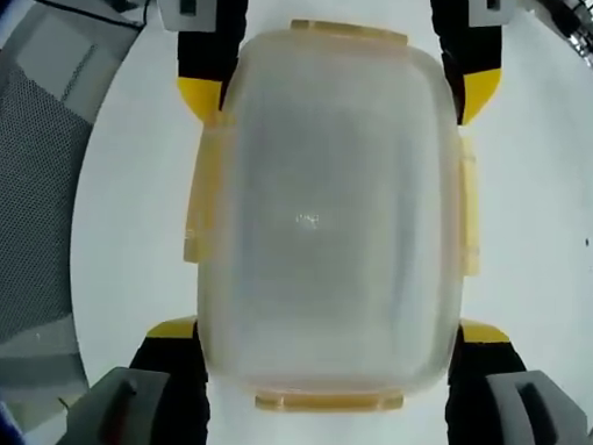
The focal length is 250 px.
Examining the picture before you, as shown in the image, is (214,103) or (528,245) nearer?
(214,103)

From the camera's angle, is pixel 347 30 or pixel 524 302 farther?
pixel 524 302

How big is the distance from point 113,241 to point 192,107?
5.56 inches

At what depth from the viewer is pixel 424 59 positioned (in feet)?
0.351

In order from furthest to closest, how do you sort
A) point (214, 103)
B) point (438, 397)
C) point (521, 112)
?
point (521, 112) > point (438, 397) > point (214, 103)

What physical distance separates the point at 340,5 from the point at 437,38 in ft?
0.357

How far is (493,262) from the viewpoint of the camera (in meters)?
0.149

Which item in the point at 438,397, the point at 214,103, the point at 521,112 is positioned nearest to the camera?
the point at 214,103

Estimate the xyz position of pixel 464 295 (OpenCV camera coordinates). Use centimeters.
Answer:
(12.4, 5.7, 14.8)

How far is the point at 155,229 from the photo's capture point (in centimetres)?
16.3

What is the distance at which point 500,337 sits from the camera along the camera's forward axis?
0.205 ft

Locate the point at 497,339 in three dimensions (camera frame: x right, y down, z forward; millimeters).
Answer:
(74, 46, 62)

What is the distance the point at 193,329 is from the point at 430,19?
13.52 inches

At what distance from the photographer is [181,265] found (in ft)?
0.522

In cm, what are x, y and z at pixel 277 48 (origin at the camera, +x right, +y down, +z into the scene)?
(-1.3, -9.4, 10.9)

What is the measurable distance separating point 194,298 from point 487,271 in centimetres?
22.1

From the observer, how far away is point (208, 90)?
0.294ft

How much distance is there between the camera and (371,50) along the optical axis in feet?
0.352

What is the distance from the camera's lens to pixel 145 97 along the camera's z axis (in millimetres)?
176

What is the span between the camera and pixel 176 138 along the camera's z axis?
0.169 m

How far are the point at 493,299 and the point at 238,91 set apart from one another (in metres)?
0.231

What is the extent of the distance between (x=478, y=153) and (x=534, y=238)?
0.102m

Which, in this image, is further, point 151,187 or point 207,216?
point 151,187
